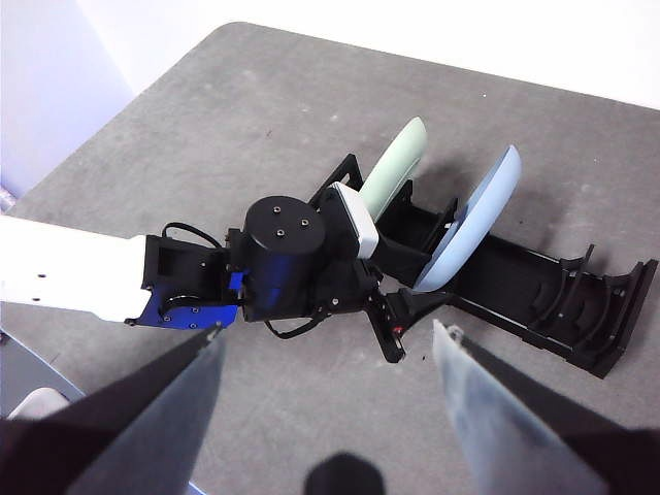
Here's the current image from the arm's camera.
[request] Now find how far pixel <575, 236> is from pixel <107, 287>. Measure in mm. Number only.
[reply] 560
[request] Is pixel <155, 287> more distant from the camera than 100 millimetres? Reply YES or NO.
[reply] YES
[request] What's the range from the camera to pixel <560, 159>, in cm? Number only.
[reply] 69.2
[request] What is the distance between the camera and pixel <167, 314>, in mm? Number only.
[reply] 350
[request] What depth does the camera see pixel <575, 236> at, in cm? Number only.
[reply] 61.9
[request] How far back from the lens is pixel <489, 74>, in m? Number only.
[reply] 0.823
